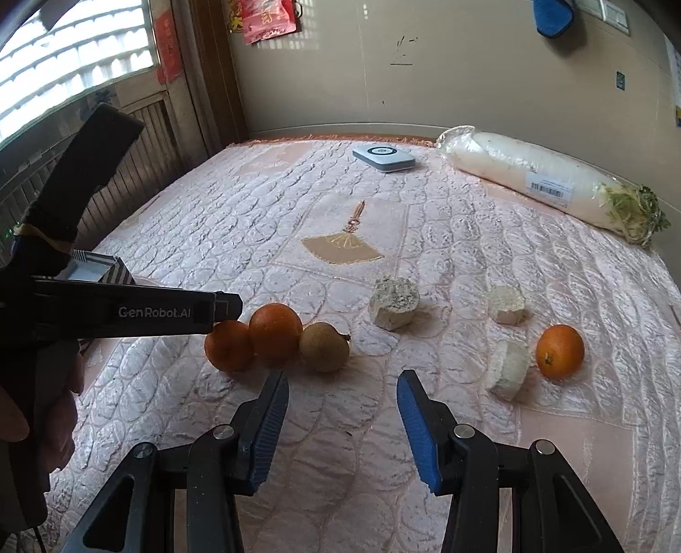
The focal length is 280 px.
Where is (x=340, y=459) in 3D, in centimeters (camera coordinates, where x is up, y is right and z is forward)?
(-8.9, 0.0, 11.7)

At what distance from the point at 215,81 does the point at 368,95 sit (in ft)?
1.386

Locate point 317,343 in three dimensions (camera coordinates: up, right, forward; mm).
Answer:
(-35, -12, 146)

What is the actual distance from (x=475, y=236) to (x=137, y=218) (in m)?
0.498

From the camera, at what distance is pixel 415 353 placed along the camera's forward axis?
0.522 ft

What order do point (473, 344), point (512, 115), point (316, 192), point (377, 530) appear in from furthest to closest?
point (512, 115) → point (316, 192) → point (473, 344) → point (377, 530)

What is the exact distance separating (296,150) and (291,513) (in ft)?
1.675

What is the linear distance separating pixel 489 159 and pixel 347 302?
10.27 inches

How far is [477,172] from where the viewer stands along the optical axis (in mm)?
321

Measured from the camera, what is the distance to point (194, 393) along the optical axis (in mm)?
150

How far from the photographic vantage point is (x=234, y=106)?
26.87 inches

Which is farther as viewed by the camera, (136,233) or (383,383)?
(136,233)

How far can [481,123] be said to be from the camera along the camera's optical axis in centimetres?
54.4

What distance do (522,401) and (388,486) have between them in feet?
0.291

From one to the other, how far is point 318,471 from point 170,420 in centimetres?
10.0

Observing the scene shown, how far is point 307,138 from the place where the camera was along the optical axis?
1.807ft

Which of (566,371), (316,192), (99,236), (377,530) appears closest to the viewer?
(377,530)

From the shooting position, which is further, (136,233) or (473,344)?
(136,233)

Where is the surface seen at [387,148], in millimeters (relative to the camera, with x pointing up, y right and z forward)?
(192, 69, 387)

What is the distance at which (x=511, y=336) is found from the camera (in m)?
0.157

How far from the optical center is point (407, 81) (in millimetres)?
543

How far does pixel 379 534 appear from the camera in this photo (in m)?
0.086

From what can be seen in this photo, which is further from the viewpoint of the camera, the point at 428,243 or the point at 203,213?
the point at 203,213
